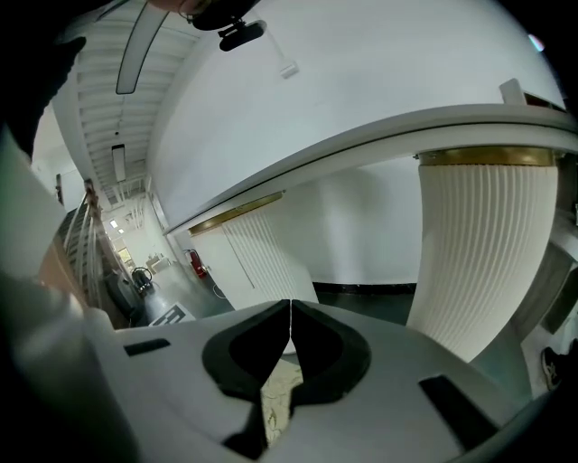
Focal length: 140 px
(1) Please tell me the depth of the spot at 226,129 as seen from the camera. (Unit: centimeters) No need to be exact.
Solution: Approximately 75 centimeters.
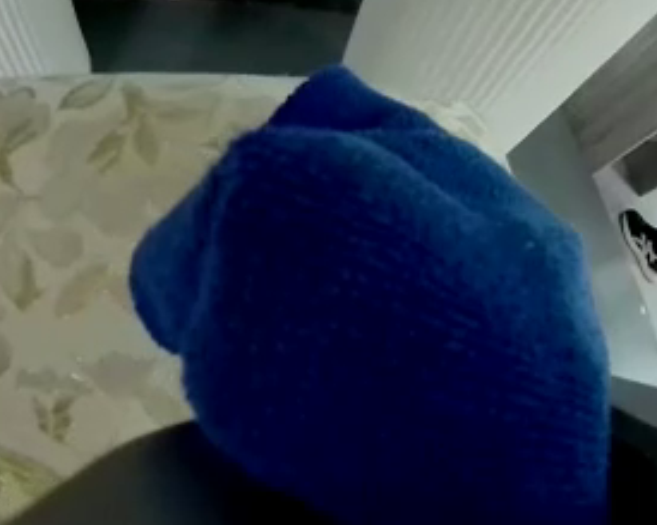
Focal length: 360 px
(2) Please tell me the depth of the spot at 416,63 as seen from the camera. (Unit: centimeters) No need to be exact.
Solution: Approximately 31 centimeters.
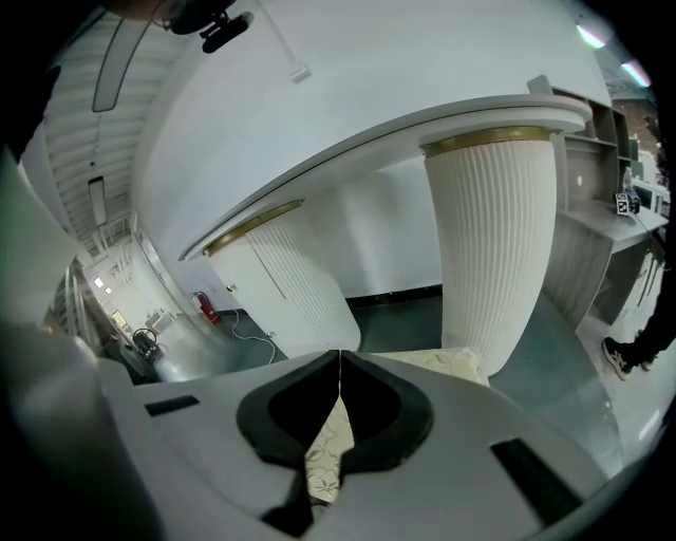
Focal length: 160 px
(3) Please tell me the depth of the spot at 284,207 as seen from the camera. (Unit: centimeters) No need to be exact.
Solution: Approximately 45 centimeters.
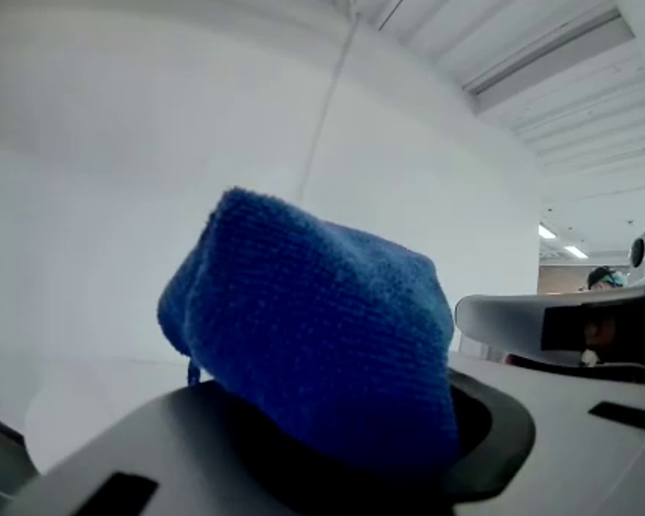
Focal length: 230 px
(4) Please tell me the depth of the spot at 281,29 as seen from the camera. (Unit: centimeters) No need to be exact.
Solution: Approximately 82 centimeters.
